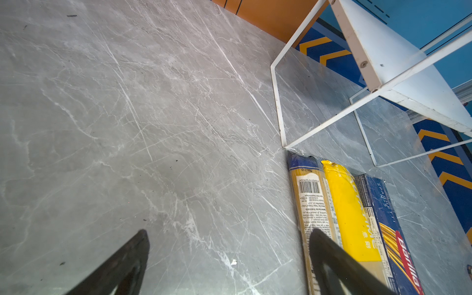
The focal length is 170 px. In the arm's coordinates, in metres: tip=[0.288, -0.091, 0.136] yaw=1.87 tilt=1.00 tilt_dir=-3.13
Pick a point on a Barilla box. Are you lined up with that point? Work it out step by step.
Barilla box: pixel (371, 185)
Going straight down, the gripper lands at: (185, 238)
Error right in the picture: about 0.335 m
Error up in the picture: about 0.079 m
Picture right, in the arm's axes = (cos(yaw), sin(yaw)) = (cos(1.87), sin(1.87)) = (-0.295, 0.956)
Picture up, in the arm's axes = (-sin(yaw), cos(yaw)) = (-0.956, -0.295)
Move = error right * picture right + error up * picture up = 0.335 * (-0.295, 0.956) + 0.079 * (-0.956, -0.295) = (-0.174, 0.297) m
New position = tip + move = (0.288, -0.091) + (-0.174, 0.297) = (0.114, 0.206) m
Length of the move = sqrt((-0.174)^2 + 0.297^2) = 0.344 m
Lined up (within 0.02 m)? 0.344 >= 0.02, so no
